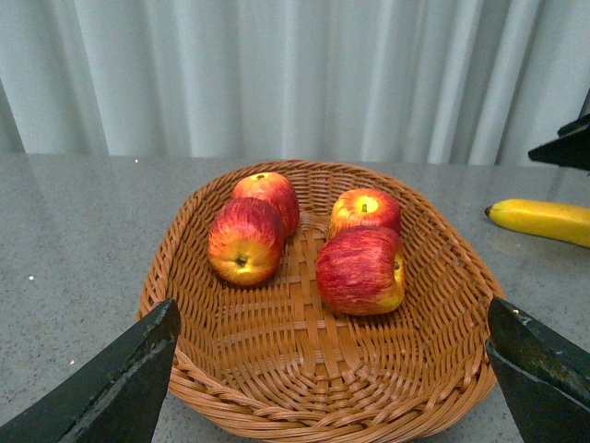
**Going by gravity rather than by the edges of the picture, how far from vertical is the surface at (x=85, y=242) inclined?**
90°.

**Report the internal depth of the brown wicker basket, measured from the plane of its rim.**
5.6 cm.

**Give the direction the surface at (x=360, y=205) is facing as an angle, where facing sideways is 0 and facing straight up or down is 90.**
72°.

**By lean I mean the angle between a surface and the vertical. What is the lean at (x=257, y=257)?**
2°.

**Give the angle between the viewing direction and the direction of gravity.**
61°.

